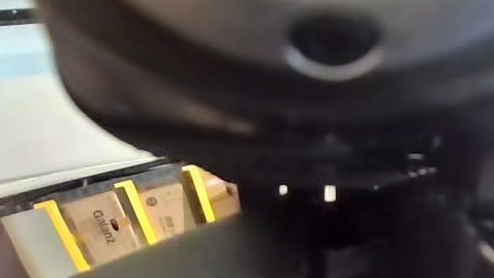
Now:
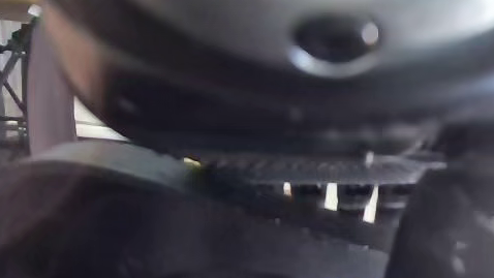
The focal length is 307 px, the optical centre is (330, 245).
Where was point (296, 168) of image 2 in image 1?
on the gripper
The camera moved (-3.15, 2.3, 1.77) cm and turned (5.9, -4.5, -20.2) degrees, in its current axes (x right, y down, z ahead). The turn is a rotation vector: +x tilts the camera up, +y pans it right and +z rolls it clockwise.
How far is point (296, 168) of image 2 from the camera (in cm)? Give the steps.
In image 1: it moves with the camera, so can't triangulate
Estimated depth ≈ 5.6 cm
